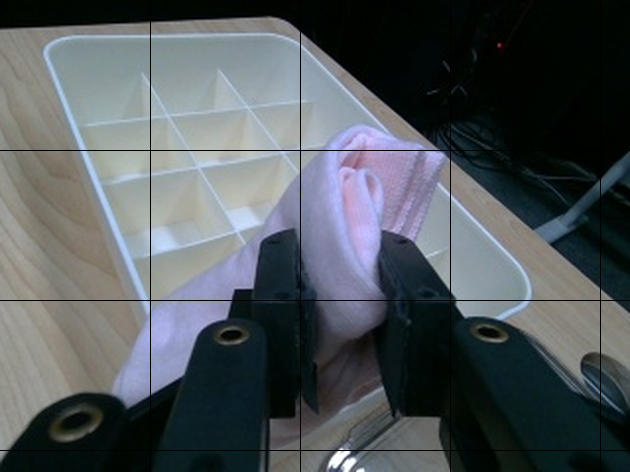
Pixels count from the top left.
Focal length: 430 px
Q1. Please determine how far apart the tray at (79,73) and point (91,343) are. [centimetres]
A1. 18.9 cm

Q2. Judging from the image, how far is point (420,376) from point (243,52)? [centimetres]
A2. 33.3 cm

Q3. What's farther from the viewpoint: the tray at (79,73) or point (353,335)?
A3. the tray at (79,73)

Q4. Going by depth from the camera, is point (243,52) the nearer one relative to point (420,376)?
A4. no

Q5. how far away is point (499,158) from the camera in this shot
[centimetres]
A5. 156.7 cm

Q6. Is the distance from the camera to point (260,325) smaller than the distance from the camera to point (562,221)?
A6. yes

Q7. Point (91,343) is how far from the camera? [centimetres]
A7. 22.8 cm

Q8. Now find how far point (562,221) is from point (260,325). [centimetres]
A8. 155.3 cm

